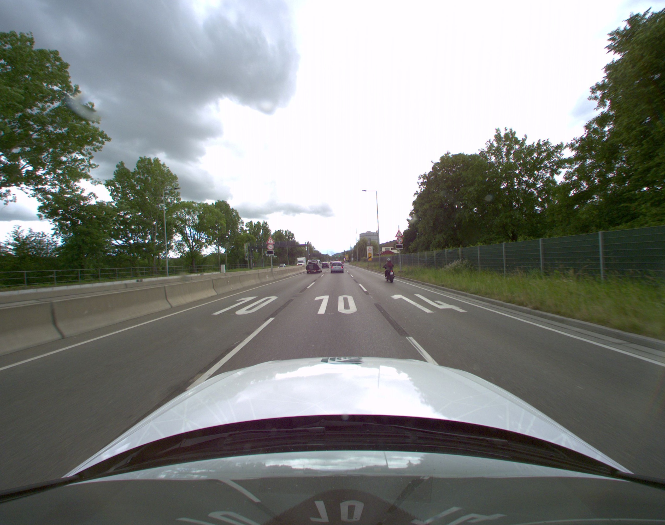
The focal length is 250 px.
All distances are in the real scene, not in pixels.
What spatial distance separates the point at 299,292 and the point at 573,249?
1141 cm

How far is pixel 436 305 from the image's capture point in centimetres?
833

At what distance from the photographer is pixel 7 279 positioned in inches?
929

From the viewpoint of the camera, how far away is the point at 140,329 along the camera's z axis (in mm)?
6044

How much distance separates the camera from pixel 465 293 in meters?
10.3

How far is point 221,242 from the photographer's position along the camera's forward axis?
61.5 meters

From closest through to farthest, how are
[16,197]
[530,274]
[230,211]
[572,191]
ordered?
[530,274] → [572,191] → [16,197] → [230,211]

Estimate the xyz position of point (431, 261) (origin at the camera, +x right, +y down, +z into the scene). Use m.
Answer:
(9.63, -0.06, 24.30)

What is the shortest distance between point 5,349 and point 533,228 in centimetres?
3231

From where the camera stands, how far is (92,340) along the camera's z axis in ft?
17.2

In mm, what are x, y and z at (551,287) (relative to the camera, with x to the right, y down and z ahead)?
(7385, 829, 8351)

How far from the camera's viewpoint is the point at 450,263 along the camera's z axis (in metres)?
18.2

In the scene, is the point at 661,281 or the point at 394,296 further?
the point at 394,296

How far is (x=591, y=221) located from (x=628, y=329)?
1459cm

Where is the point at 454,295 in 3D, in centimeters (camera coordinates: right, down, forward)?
(519, 137, 1060)

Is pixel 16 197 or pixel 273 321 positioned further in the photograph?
pixel 16 197

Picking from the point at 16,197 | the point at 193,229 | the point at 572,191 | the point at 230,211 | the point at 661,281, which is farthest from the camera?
the point at 230,211

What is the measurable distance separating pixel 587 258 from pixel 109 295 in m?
15.1

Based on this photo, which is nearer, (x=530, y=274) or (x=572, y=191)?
(x=530, y=274)

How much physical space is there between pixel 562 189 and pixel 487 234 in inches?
366

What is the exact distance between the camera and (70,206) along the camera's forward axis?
27.3 metres

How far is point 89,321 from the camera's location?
20.4 ft

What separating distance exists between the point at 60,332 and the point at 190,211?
5520cm
